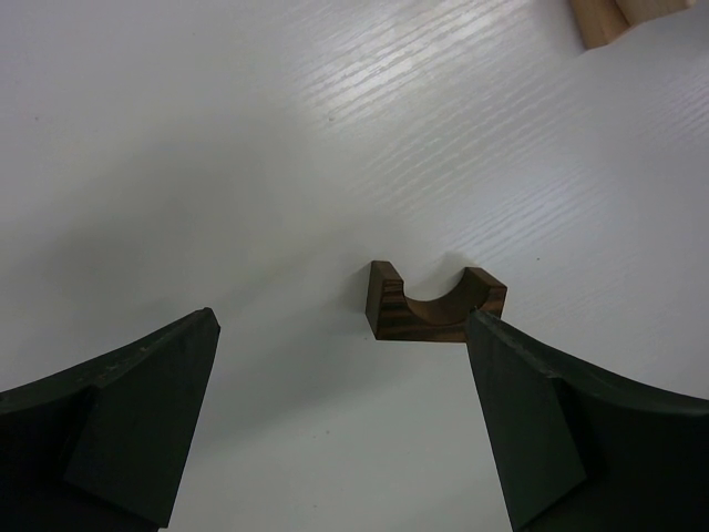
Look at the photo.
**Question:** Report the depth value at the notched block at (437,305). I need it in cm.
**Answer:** Looks like 22.2 centimeters.

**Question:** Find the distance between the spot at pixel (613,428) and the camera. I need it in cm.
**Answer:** 6.4 centimeters from the camera.

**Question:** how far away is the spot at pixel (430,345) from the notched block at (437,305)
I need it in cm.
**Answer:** About 2.6 centimeters.

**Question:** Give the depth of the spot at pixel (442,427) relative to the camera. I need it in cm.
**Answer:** It's 25.3 centimeters away.

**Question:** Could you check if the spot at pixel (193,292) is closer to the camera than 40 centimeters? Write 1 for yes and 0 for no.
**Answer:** 1

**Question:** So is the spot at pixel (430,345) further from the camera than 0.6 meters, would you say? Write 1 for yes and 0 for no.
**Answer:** 0

